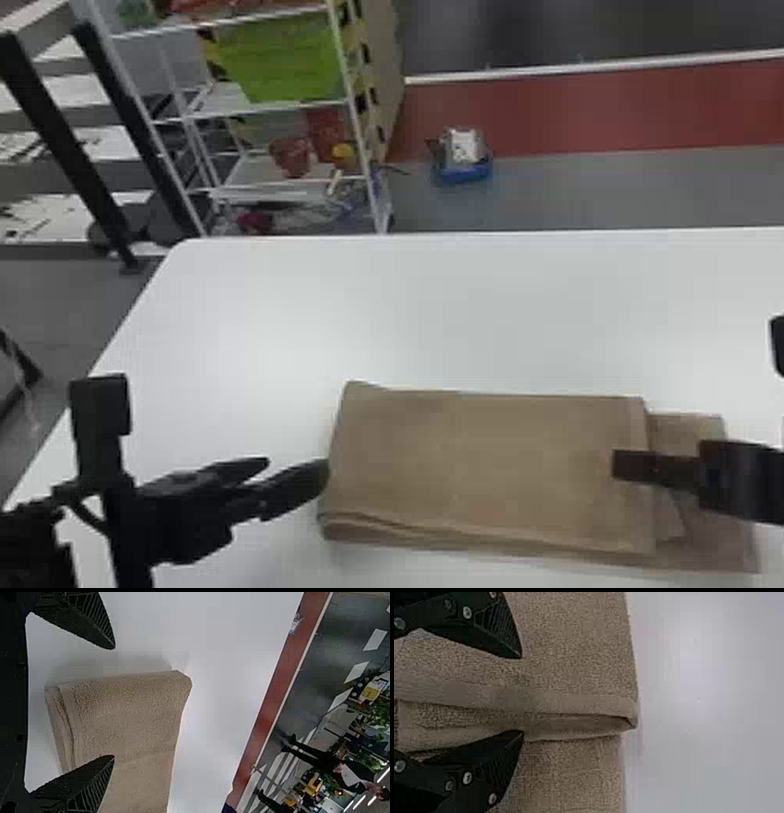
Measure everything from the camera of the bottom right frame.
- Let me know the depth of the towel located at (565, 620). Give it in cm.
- Roughly 24.1 cm from the viewpoint.
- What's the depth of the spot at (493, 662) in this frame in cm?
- Close to 21.8 cm.
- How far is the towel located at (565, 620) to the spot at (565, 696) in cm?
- Close to 7.0 cm.
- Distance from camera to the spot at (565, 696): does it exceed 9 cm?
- yes
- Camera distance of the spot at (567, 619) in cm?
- Somewhere near 24.2 cm.
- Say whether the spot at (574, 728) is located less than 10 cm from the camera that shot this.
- no
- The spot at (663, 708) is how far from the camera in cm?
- I'd say 25.2 cm.
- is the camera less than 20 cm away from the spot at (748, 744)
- no
